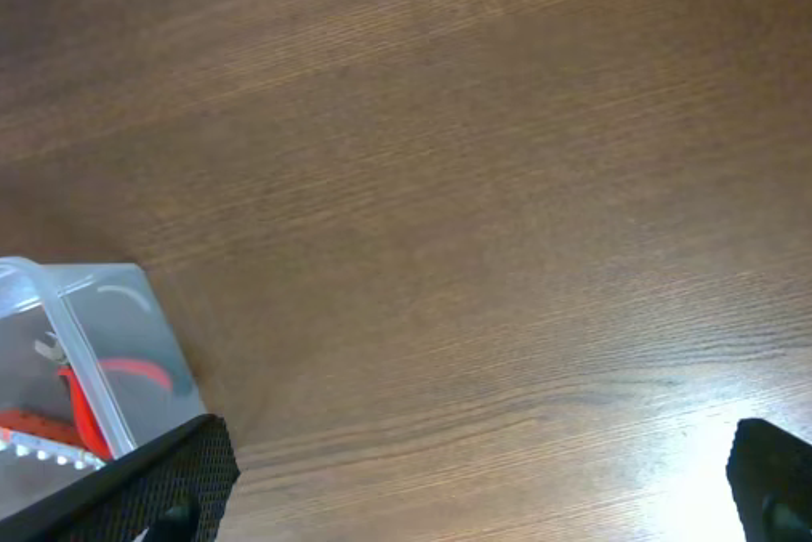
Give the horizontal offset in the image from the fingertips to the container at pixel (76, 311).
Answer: 21.5 cm to the left
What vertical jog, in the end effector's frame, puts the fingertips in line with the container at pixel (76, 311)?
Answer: 7.3 cm down
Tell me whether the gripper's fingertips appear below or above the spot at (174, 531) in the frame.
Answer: above
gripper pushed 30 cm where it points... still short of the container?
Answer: no
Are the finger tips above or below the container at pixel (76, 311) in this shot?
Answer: below
